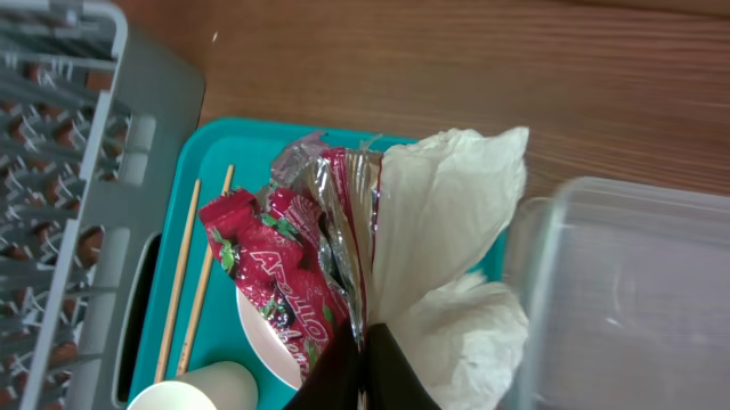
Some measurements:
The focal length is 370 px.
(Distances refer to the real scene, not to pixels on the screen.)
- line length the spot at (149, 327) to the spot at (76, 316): 6.7 cm
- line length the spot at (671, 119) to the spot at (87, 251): 50.6 cm
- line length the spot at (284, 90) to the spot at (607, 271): 33.3 cm
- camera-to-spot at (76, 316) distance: 27.5 cm
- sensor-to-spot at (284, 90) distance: 36.2 cm
